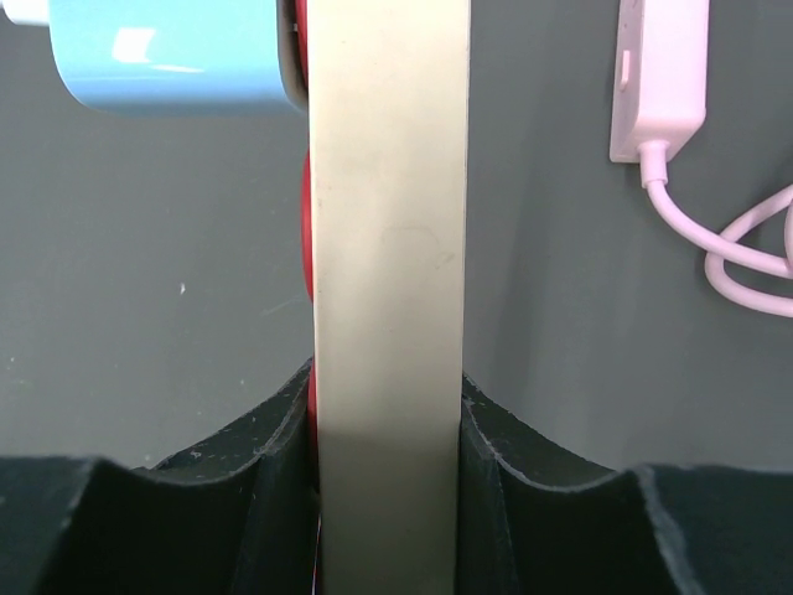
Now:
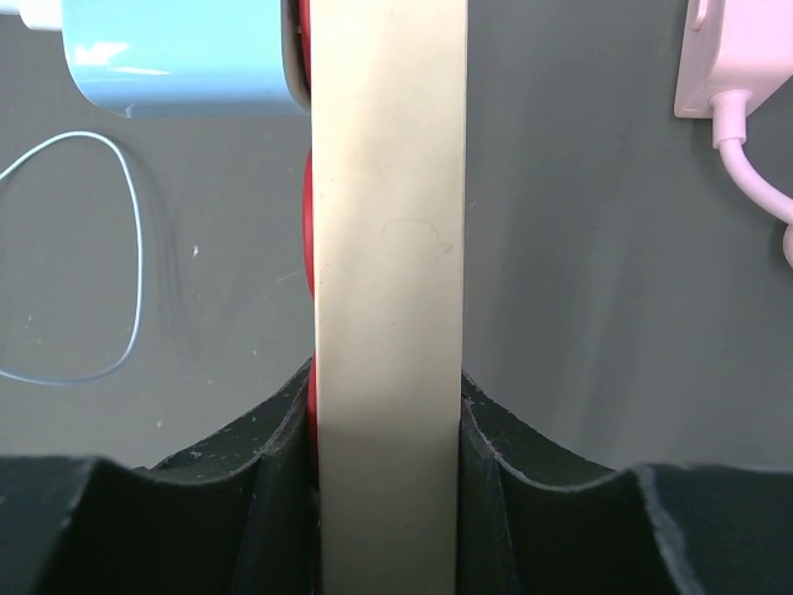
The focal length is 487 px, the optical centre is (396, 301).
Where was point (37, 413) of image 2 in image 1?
[19, 453]
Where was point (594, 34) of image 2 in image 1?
[540, 92]
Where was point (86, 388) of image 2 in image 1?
[71, 425]
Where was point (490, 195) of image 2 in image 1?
hidden
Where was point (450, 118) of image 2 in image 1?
moved
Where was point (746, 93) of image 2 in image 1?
[664, 143]
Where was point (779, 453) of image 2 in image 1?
[715, 447]
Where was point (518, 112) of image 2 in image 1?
[478, 158]
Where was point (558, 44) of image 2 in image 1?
[510, 100]
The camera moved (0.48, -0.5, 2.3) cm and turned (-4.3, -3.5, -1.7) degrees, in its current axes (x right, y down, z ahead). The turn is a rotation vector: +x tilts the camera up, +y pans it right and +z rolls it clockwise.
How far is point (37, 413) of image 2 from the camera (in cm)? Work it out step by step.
Same point in image 1: (19, 453)
Lens distortion: small
Without the rotation = (19, 453) rotated by (4.3, 3.5, 1.7) degrees = (67, 398)
Shift in x = 67 − 37 = 30 px
Pixels from centre = 67 − 396 = -329 px
Depth = (focal length × move right − pixels from centre × move ahead) ÷ shift = (487 × 0.48 − (-329) × 2.3) ÷ 30 = (233.76 − (-756.7)) ÷ 30 = 990.46 ÷ 30 = 33.0 cm
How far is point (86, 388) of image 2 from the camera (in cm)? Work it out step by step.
Same point in image 1: (71, 425)
Lens distortion: small
Without the rotation = (71, 425) rotated by (4.3, 3.5, 1.7) degrees = (114, 374)
Shift in x = 114 − 86 = 28 px
Pixels from centre = 114 − 396 = -282 px
Depth = (focal length × move right − pixels from centre × move ahead) ÷ shift = (487 × 0.48 − (-282) × 2.3) ÷ 28 = (233.76 − (-648.6)) ÷ 28 = 882.36 ÷ 28 = 31.5 cm
